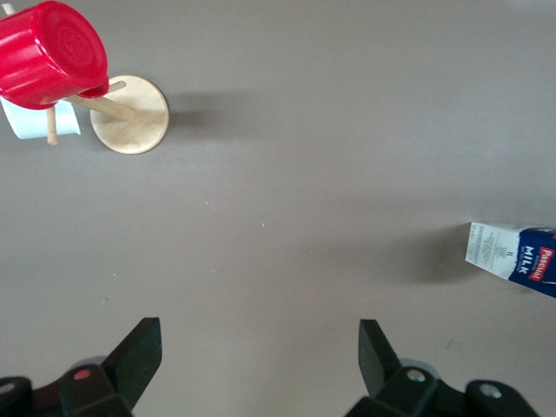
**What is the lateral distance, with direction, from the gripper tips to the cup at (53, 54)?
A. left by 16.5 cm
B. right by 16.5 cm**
A

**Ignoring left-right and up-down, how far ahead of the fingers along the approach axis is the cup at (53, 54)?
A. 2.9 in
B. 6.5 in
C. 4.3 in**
C

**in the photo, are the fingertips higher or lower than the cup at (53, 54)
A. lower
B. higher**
A

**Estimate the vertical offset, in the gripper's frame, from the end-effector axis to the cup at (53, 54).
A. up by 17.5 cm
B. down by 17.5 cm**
A

